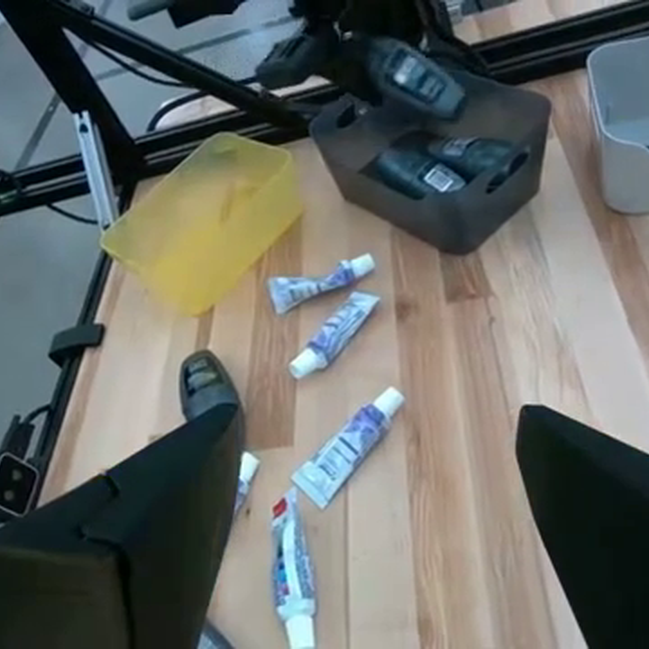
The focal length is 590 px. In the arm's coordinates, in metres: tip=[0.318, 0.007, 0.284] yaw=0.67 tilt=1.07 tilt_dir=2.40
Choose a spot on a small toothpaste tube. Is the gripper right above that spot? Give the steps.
Small toothpaste tube: pixel (321, 475)
Where the gripper would land: below the picture
Gap right in the picture ≈ -0.098 m
Gap up in the picture ≈ 0.137 m
Picture right, in the arm's axes = (cos(yaw), sin(yaw)) = (cos(0.67), sin(0.67)) = (0.784, 0.621)
Picture up, in the arm's axes = (-sin(yaw), cos(yaw)) = (-0.621, 0.784)
Move = gap right × picture right + gap up × picture up = -0.098 × (0.784, 0.621) + 0.137 × (-0.621, 0.784) = (-0.162, 0.047) m
Target = tip + move = (0.318, 0.007) + (-0.162, 0.047) = (0.156, 0.054) m
Length of the move = √((-0.162)² + 0.047²) = 0.169 m
Lined up (within 0.02 m)? 0.169 ≥ 0.02, so no
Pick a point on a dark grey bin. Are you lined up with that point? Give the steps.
Dark grey bin: pixel (455, 219)
Where the gripper would land: below the picture
Gap right in the picture ≈ 0.031 m
Gap up in the picture ≈ 0.332 m
Picture right, in the arm's axes = (cos(yaw), sin(yaw)) = (cos(0.67), sin(0.67)) = (0.784, 0.621)
Picture up, in the arm's axes = (-sin(yaw), cos(yaw)) = (-0.621, 0.784)
Move = gap right × picture right + gap up × picture up = 0.031 × (0.784, 0.621) + 0.332 × (-0.621, 0.784) = (-0.182, 0.280) m
Target = tip + move = (0.318, 0.007) + (-0.182, 0.280) = (0.136, 0.287) m
Length of the move = √((-0.182)² + 0.280²) = 0.334 m
Lined up (within 0.02 m)? 0.334 ≥ 0.02, so no
